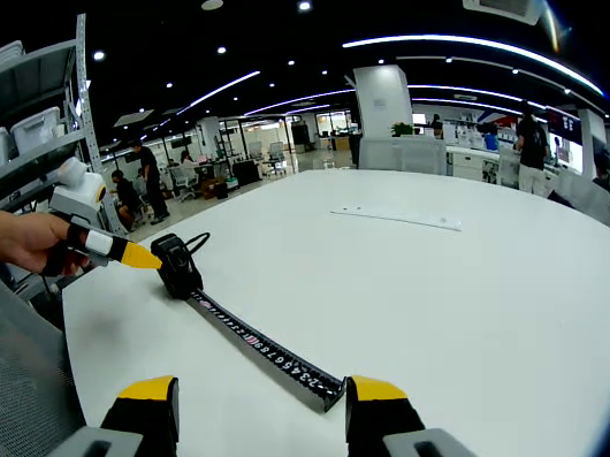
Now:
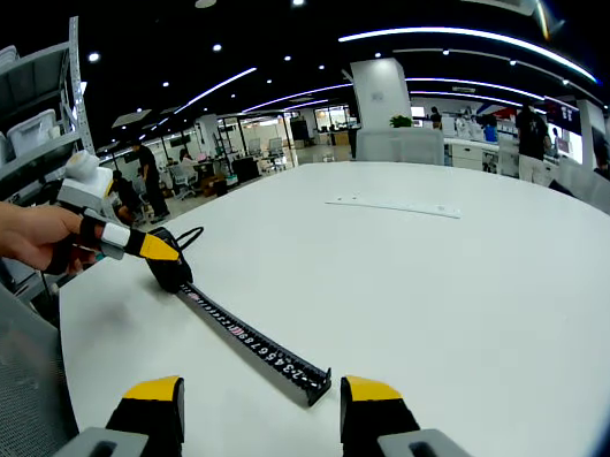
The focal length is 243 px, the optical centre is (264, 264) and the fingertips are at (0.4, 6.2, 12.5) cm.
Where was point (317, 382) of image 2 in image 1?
[333, 389]
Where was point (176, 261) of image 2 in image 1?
[185, 268]
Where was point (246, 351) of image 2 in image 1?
[263, 360]
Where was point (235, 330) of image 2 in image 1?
[250, 340]
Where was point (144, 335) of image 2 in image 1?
[152, 340]
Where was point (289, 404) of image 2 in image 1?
[304, 410]
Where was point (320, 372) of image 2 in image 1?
[335, 380]
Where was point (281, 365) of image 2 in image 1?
[297, 374]
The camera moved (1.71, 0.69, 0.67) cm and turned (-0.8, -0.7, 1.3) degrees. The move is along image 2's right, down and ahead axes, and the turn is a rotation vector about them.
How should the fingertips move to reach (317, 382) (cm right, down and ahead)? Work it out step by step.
Same point in image 1: (333, 389)
Lens distortion: too large to triangulate
Depth by eye: about 15.3 cm
Right of the camera: about 3.7 cm
Down from the camera: about 8.2 cm
From the fingertips = (right, down, depth) - fingertips = (3.7, 8.2, 15.3) - (0.4, 6.2, 12.5) = (3.3, 2.0, 2.8) cm
Would the fingertips close on that exact spot? no
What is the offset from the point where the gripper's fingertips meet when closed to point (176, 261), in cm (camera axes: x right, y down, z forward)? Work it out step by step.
Same point in image 1: (185, 268)
Lens distortion: too large to triangulate
Depth by eye: about 31.5 cm
Right of the camera: about -11.9 cm
Down from the camera: about -0.3 cm
From the fingertips = (right, down, depth) - fingertips = (-11.9, -0.3, 31.5) - (0.4, 6.2, 12.5) = (-12.3, -6.5, 19.0) cm
Would the fingertips close on that exact spot? no
